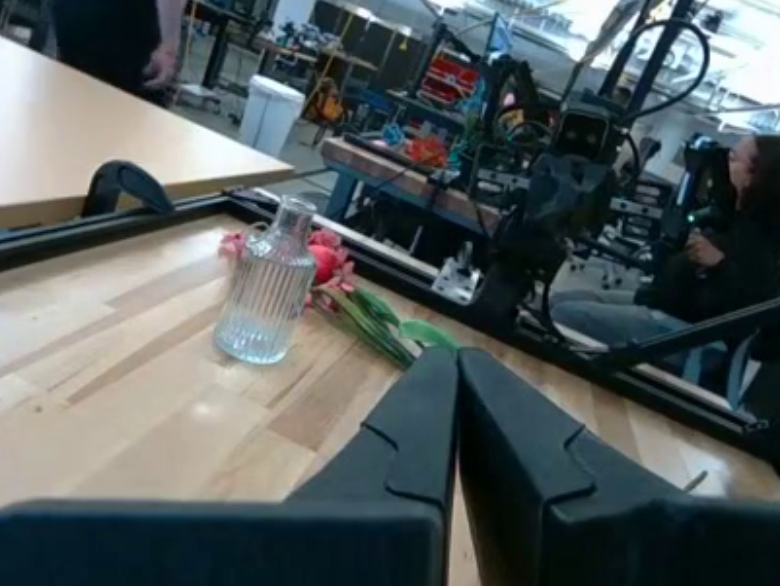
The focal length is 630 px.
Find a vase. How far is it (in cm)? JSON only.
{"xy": [275, 267], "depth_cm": 47.8}
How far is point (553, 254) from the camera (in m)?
0.71
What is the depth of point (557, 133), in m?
0.61
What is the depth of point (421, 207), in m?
1.80
